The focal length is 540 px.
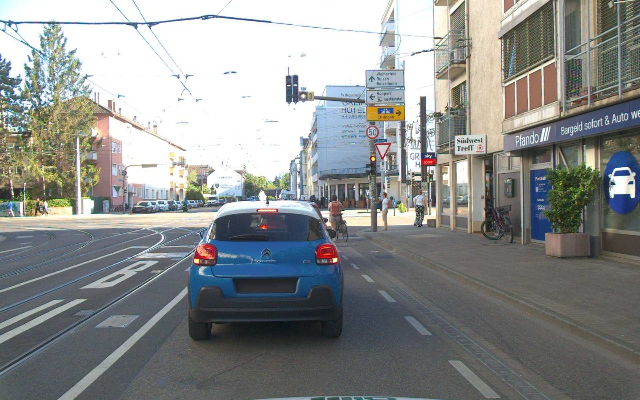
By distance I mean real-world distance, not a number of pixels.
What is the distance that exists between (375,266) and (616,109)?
5.92 meters

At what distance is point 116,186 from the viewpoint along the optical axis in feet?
232

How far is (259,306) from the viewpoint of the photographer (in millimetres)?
5449

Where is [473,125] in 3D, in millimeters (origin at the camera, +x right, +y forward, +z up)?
(5185, 18844, 2369)

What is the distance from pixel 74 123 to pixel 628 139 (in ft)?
223

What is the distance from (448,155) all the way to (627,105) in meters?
12.1

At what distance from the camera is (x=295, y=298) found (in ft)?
18.0

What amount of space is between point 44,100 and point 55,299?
5590cm

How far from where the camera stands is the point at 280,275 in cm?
552

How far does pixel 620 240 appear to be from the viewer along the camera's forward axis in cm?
1093

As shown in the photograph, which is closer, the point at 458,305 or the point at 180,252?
the point at 458,305

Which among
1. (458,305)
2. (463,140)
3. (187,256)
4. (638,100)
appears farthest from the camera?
(463,140)

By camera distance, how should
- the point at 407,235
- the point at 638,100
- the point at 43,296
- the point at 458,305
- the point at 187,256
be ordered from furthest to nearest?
the point at 407,235, the point at 187,256, the point at 638,100, the point at 43,296, the point at 458,305

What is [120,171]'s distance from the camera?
7305 cm

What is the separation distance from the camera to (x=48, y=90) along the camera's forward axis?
58599mm

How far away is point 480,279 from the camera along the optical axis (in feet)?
30.6

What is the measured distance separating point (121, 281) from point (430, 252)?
7.50 meters

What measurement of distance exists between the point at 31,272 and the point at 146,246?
581 centimetres

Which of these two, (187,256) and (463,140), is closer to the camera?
(187,256)

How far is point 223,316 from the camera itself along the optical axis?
214 inches

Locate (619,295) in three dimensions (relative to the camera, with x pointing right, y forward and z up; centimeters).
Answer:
(405, 741, -130)

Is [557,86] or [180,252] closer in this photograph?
[557,86]

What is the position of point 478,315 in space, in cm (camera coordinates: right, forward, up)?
(203, 714, -150)
